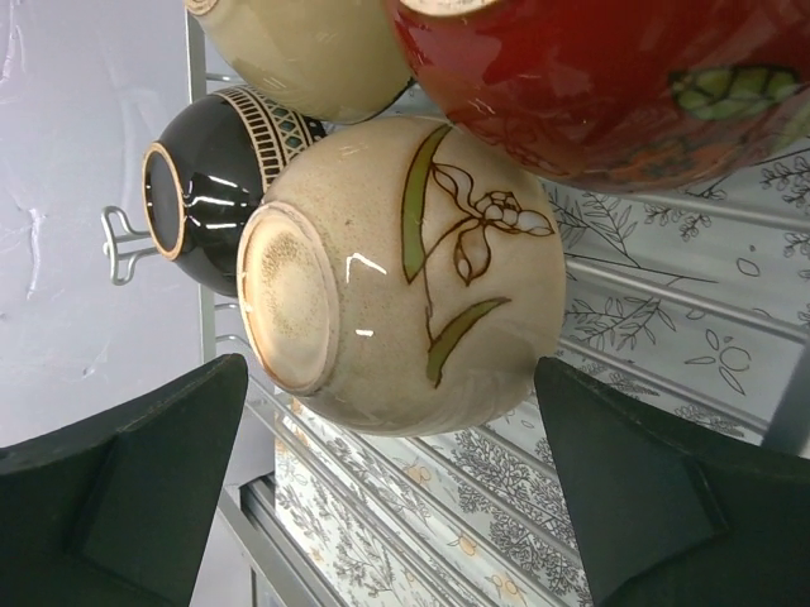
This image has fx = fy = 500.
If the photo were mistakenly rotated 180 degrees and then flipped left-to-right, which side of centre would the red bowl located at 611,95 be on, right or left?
Right
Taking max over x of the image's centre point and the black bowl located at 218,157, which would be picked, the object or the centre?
The centre
